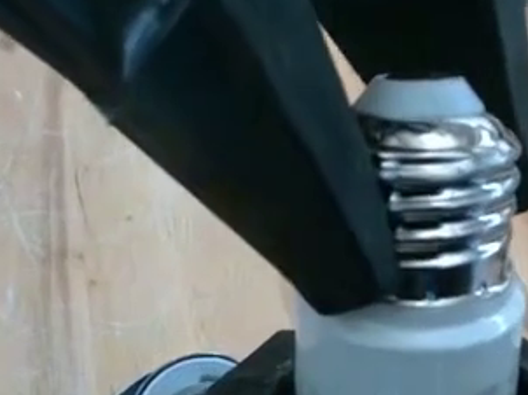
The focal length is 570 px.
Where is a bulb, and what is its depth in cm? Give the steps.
Location: (406, 362)
Opposite edges: (296, 328), (521, 328)
Size in pixels = 521 - 296 = 225 px
Actual size ≈ 3.0 cm
Depth = focal length × actual size / size in pixels = 570 × 3.0 / 225 = 7.6 cm
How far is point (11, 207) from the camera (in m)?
0.273
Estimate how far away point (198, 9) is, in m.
0.050
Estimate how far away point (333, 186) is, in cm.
6.0
